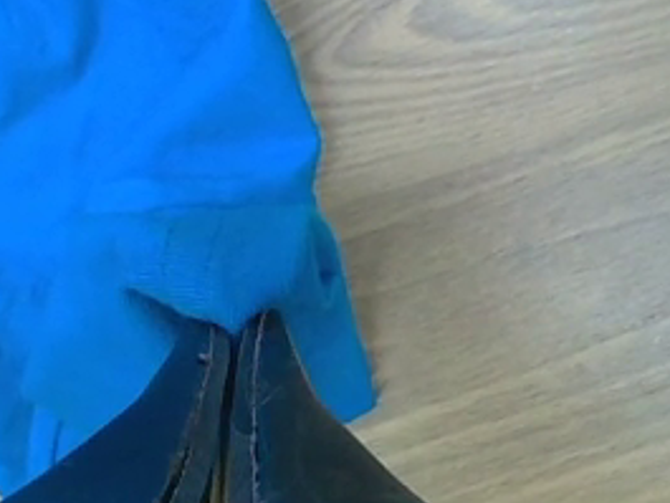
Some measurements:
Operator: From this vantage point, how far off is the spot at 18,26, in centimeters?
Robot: It's about 24.1 centimeters away.
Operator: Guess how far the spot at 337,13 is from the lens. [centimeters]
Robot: The depth is 25.0 centimeters.
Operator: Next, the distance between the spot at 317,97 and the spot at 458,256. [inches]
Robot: The distance is about 2.1 inches.
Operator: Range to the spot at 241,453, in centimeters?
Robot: It's roughly 9.2 centimeters from the lens.
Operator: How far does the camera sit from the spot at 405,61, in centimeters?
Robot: It's roughly 25.1 centimeters from the lens.
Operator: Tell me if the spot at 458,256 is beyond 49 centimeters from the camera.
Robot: No
